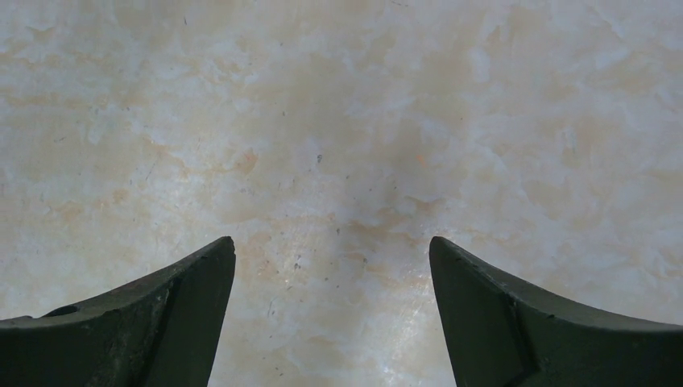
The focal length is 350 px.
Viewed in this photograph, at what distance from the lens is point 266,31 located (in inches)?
10.62

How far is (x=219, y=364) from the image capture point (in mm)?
272

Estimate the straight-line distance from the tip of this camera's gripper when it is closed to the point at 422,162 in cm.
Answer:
13.1

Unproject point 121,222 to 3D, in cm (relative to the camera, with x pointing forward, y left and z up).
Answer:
(28.4, 18.1, -2.2)

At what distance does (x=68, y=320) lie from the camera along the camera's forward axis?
0.062 m

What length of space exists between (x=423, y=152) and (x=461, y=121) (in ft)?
0.115

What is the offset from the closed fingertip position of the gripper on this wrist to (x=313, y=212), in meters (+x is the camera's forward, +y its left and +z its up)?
(0.115, 0.017, 0.008)

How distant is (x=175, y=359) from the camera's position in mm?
92

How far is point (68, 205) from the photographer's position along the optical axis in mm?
290

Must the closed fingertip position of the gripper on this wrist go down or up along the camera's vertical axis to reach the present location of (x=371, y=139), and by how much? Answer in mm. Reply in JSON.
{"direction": "up", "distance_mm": 63}

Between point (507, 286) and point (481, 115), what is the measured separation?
0.615 ft

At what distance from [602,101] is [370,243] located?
19.0 cm

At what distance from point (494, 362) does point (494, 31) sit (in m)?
0.239

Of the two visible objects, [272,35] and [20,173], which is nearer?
[272,35]

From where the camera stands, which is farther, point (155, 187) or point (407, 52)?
point (155, 187)

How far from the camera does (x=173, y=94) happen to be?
0.279 meters

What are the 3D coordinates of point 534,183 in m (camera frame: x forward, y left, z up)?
(0.245, -0.136, 0.009)

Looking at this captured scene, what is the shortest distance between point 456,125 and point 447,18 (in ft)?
0.260

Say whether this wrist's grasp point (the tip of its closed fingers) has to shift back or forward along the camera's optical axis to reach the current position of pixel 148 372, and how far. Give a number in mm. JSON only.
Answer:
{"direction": "back", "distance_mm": 70}

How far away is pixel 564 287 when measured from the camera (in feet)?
0.793

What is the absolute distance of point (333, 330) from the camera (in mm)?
262

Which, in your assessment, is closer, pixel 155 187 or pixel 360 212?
pixel 360 212

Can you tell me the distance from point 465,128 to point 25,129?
14.31 inches

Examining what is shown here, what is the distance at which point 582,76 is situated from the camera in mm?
242

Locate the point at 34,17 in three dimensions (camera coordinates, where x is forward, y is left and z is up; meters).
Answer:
(0.295, 0.263, 0.153)
